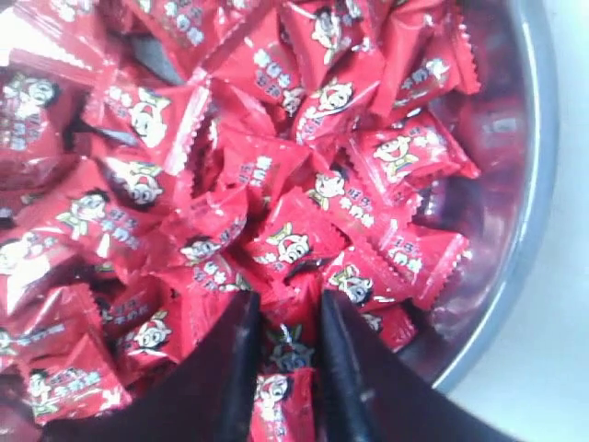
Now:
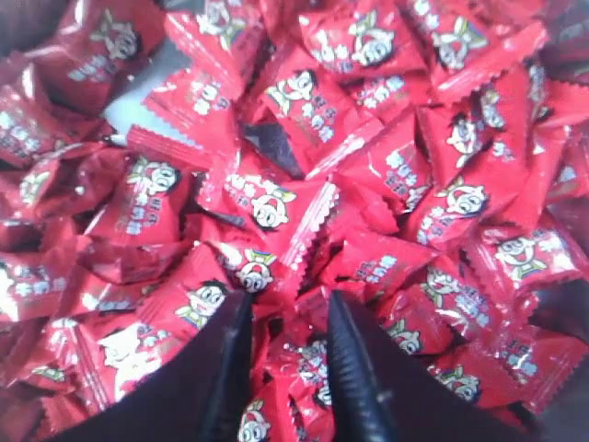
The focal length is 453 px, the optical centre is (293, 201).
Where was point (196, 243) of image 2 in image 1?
[83, 158]
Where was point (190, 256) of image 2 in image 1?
[75, 170]
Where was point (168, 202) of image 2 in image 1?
[47, 115]
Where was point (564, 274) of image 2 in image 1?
[437, 167]
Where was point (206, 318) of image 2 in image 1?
[85, 221]
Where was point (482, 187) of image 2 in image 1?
[351, 83]
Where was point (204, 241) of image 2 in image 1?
[93, 157]
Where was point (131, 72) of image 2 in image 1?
out of view
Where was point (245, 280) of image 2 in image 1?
[132, 192]
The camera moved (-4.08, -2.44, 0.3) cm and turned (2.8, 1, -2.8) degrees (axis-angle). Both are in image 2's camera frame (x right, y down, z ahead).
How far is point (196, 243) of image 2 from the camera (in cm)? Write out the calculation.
Match in image 1: (83, 158)
Lens distortion: small
Corrected for the turn = (83, 158) rotated by (-2.8, -1, 2.8) degrees = (76, 170)
Disparity in x = 76 − 196 = -120 px
Pixels from centre = 76 − 293 = -217 px
Depth = (focal length × move right − pixels from centre × move ahead) / disparity = (453 × (-4.08) − (-217) × 0.3) / (-120) = (-1848.24 − (-65.1)) / (-120) = -1783.14 / (-120) = 14.9 cm
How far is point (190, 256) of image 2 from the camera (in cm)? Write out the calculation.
Match in image 1: (75, 170)
Lens distortion: small
Corrected for the turn = (75, 170) rotated by (-2.8, -1, 2.8) degrees = (67, 181)
Disparity in x = 67 − 190 = -123 px
Pixels from centre = 67 − 293 = -226 px
Depth = (focal length × move right − pixels from centre × move ahead) / disparity = (453 × (-4.08) − (-226) × 0.3) / (-123) = (-1848.24 − (-67.8)) / (-123) = -1780.44 / (-123) = 14.5 cm
